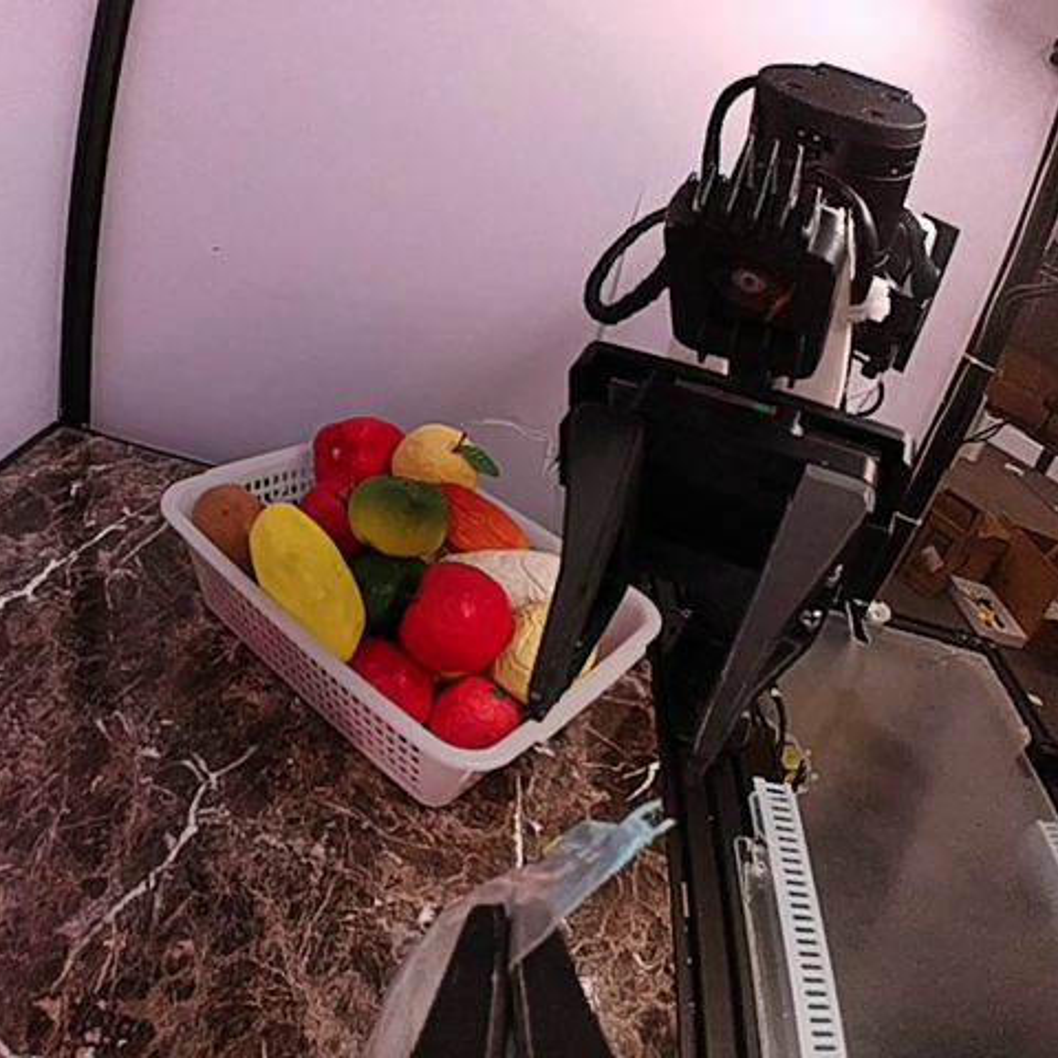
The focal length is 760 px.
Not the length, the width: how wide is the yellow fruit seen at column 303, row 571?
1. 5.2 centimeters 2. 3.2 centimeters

1

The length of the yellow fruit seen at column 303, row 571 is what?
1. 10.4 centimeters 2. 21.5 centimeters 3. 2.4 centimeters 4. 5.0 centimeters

1

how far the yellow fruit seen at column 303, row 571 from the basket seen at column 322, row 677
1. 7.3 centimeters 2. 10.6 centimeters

1

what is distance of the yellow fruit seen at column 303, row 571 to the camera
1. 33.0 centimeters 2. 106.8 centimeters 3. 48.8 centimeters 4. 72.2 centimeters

3

